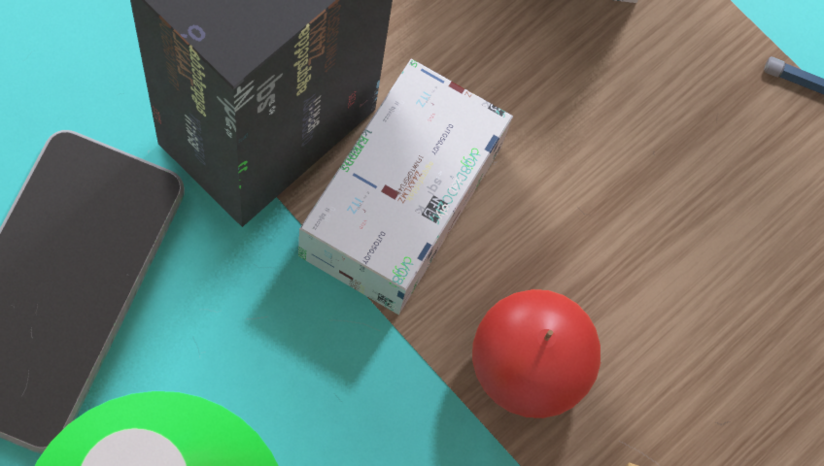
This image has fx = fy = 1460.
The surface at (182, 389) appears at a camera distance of 29 inches.
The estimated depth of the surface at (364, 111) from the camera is 30 inches.
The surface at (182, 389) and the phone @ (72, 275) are 3 inches apart.
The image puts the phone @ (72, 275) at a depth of 29 inches.
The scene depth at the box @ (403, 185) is 28 inches.
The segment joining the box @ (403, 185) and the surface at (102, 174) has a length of 6 inches.
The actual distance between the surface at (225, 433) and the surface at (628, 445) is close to 13 inches.
